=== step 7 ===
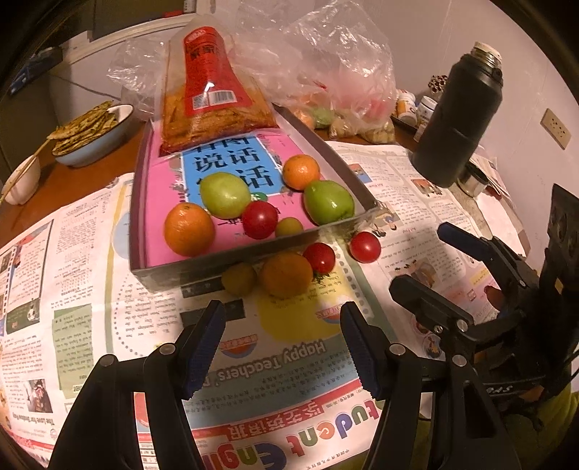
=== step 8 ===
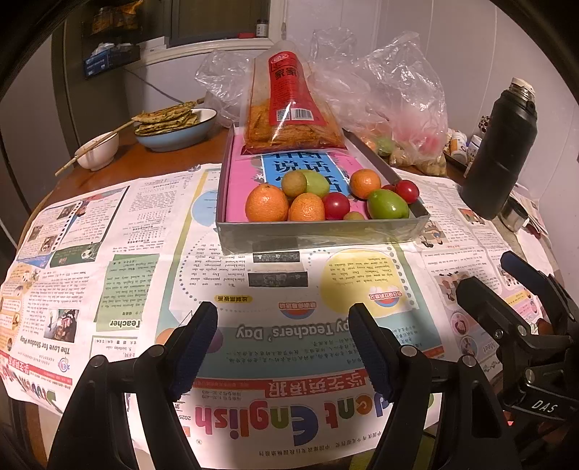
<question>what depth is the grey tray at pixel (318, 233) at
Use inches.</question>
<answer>7.8 in</answer>
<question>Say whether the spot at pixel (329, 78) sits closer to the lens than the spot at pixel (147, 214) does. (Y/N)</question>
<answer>N</answer>
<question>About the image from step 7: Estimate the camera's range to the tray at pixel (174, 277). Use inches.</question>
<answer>6.1 in</answer>
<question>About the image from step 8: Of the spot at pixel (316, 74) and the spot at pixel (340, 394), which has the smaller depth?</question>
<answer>the spot at pixel (340, 394)</answer>
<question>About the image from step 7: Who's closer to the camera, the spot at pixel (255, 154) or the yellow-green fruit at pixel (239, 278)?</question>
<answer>the yellow-green fruit at pixel (239, 278)</answer>
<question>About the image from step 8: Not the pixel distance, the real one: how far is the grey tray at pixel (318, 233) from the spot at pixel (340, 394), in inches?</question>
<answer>5.4 in</answer>
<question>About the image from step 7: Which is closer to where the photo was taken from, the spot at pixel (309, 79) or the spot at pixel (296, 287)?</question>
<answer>the spot at pixel (296, 287)</answer>
